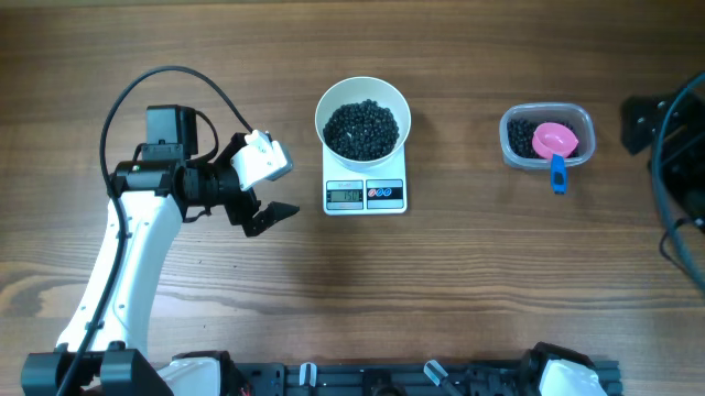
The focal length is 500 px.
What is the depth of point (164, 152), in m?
0.603
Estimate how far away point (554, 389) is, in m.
0.636
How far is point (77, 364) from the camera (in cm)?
42.5
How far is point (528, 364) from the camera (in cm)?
70.3
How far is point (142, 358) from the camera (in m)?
0.414
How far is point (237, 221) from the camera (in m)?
0.700
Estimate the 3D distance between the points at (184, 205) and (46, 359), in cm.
21.6
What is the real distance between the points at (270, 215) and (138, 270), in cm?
24.5
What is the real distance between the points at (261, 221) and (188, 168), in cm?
14.9
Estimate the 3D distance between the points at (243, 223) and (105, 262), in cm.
26.6
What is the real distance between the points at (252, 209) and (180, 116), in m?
0.153
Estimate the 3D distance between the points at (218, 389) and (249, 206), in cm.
25.0
